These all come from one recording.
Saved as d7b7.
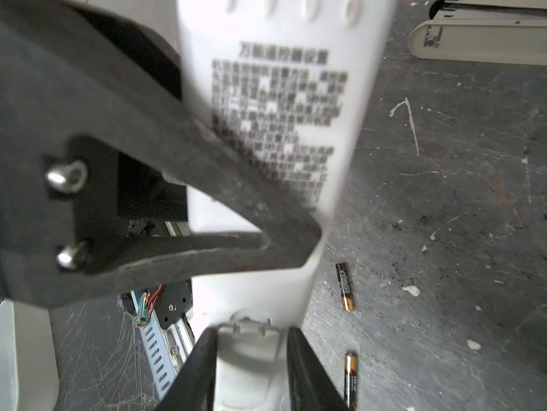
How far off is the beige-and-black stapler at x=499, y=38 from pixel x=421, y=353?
28.2 centimeters
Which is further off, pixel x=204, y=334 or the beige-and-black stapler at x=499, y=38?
the beige-and-black stapler at x=499, y=38
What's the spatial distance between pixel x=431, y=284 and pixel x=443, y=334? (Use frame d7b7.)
3.8 centimeters
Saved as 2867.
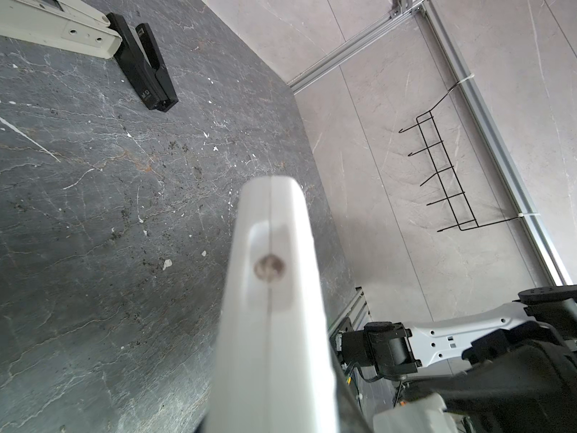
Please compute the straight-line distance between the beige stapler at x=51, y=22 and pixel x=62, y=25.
0.8 centimeters
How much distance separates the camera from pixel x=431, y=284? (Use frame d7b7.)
22.4 centimeters
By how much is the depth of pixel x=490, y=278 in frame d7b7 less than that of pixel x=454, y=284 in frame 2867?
50.0 centimeters
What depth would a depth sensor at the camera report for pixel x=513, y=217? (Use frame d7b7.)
21.5 centimeters
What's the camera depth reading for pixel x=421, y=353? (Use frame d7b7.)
21.3 centimeters
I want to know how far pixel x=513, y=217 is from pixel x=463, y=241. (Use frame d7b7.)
4.0 centimeters
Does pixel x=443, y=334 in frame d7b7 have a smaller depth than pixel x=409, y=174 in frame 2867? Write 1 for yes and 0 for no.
1
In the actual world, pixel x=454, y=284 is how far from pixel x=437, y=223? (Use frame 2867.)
16.7 centimeters
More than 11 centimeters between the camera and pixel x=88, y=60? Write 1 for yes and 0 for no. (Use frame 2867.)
1
